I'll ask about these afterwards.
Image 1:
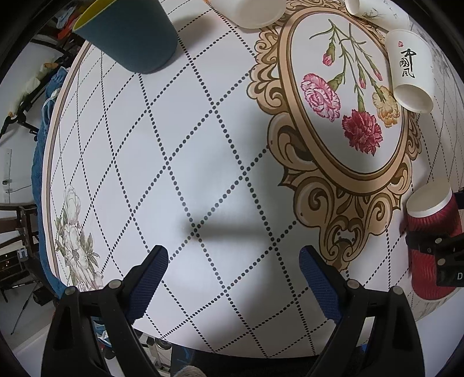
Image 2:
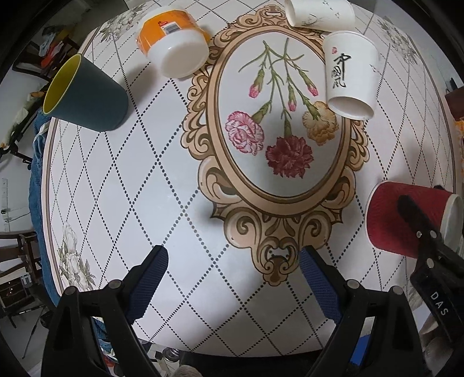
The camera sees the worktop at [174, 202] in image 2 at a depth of 7 inches.
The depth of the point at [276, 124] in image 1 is 5 inches.
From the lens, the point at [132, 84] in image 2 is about 7 inches away.
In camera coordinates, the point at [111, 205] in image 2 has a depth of 7 inches.
